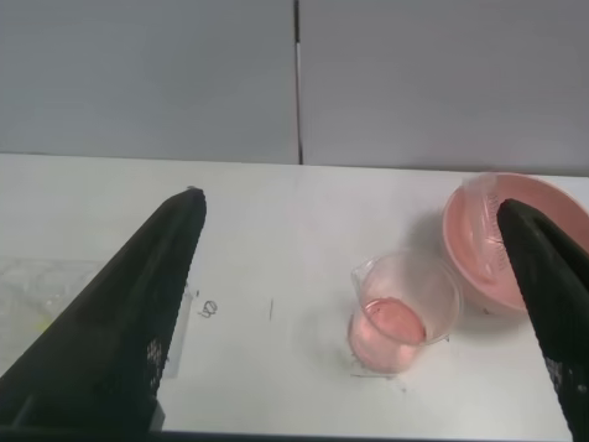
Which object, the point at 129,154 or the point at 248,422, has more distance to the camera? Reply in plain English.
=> the point at 129,154
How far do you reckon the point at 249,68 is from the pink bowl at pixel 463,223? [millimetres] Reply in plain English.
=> They're about 262 millimetres apart.
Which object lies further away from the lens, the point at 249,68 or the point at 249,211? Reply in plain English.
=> Farther: the point at 249,211
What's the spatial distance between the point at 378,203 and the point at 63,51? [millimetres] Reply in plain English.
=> Roughly 357 millimetres in a straight line.
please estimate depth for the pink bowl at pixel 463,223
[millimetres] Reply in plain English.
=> Somewhere near 398 millimetres.
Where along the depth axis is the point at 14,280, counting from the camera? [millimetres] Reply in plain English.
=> 437 millimetres or so.
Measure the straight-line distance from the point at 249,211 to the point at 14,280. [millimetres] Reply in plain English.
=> ~257 millimetres
